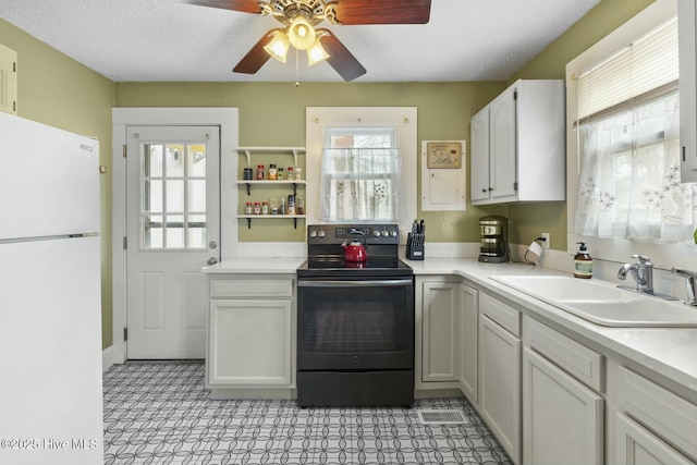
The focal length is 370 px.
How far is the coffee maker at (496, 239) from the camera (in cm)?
269.7
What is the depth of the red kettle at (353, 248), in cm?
263.9
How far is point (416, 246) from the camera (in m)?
2.81
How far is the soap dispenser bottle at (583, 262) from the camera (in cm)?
190.0
